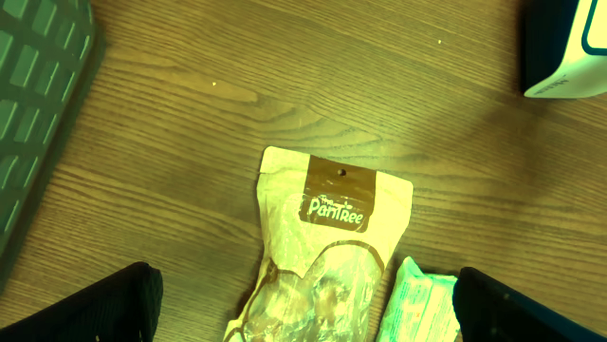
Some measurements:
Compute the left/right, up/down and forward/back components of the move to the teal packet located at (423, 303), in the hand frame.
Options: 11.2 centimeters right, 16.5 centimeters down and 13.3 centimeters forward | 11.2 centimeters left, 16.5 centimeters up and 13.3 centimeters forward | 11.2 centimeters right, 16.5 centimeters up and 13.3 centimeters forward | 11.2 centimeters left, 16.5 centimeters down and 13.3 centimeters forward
11.2 centimeters right, 16.5 centimeters down and 13.3 centimeters forward
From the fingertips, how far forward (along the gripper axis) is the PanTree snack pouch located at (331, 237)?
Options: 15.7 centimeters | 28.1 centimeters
15.7 centimeters
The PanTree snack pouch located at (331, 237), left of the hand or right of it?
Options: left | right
right
